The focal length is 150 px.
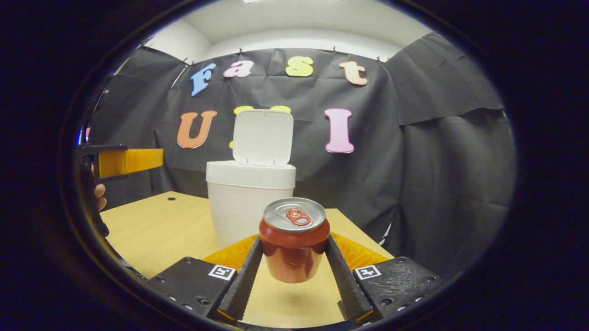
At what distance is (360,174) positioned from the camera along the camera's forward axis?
2.647 feet

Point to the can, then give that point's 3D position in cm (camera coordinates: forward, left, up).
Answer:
[294, 243], at (9.7, 0.1, -6.3)

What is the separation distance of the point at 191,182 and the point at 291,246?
0.97 metres

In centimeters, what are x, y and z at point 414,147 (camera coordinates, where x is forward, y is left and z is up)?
(63.1, -69.0, 15.1)

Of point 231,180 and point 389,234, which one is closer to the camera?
point 231,180

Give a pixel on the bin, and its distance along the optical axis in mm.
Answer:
[251, 202], 287 mm

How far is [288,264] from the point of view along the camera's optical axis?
105mm

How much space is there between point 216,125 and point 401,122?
1188mm

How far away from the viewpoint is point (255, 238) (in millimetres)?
121

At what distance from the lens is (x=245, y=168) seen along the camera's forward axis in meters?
0.28

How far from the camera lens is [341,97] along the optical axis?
0.79m

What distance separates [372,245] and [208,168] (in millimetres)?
583

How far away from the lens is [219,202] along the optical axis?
11.04 inches

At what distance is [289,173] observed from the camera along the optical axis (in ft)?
0.97

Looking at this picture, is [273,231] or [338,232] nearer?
[273,231]

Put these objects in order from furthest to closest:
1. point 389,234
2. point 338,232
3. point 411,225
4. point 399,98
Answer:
point 389,234, point 399,98, point 411,225, point 338,232

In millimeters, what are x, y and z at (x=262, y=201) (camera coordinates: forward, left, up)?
(289, 70, -72)

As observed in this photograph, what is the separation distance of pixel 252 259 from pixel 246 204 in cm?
21.0

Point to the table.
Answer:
[156,230]

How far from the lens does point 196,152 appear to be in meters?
0.77
